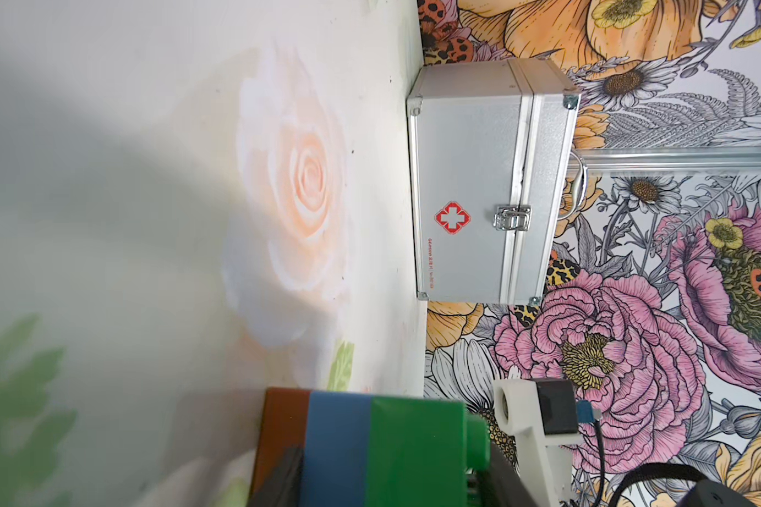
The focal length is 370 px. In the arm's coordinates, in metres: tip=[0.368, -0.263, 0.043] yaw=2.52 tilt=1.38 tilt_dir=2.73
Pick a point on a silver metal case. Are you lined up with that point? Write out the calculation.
Silver metal case: pixel (491, 113)
Spot straight below the gripper: (251, 444)
Offset right in the image ≈ 0.314 m
Offset up in the image ≈ 0.107 m
Image right, in the arm's axes = (cos(yaw), sin(yaw)) = (cos(2.52), sin(2.52)) = (-0.813, 0.582)
Image up, in the arm's axes = (-sin(yaw), cos(yaw)) = (-0.582, -0.813)
Move = offset right × image right + offset up × image up = 0.314 × (-0.813, 0.582) + 0.107 × (-0.582, -0.813) = (-0.318, 0.096) m
Target = tip + move = (0.368, -0.263) + (-0.318, 0.096) = (0.050, -0.167) m
Length of the move = √((-0.318)² + 0.096²) = 0.332 m
Lined up (within 0.02 m)? 0.332 ≥ 0.02, so no
